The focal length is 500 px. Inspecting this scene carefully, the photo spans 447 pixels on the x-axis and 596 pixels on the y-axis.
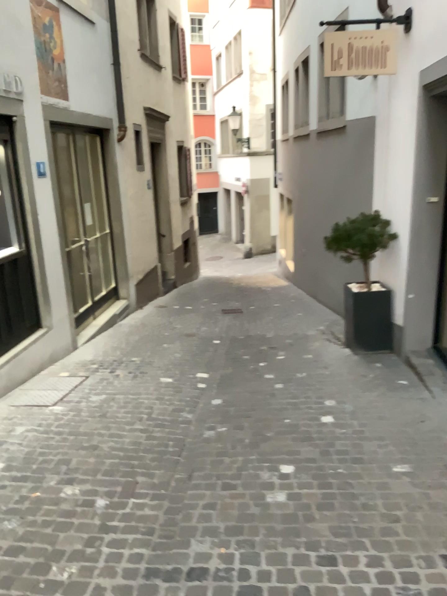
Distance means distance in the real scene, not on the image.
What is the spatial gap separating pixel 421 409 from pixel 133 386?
2440 mm

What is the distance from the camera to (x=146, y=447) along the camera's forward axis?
11.0ft

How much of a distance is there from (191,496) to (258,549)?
1.93 ft

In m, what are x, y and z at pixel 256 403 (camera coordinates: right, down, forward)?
(0.26, 0.87, 4.09)

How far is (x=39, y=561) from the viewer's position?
7.38 ft

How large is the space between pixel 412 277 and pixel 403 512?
8.88 feet

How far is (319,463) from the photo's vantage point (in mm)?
3027

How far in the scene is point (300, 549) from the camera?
2258mm

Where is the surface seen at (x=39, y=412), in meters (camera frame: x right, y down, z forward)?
(-1.46, 0.92, 3.94)

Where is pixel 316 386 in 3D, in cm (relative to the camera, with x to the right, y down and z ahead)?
(82, 80, 441)

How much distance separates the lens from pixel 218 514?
257 cm

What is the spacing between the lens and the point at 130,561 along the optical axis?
7.36 ft

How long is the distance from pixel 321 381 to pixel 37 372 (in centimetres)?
279

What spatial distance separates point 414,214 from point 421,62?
1278mm

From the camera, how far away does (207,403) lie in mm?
4129

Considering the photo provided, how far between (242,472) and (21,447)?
152 centimetres

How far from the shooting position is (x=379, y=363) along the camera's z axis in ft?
16.3

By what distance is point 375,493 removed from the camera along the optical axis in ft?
8.73
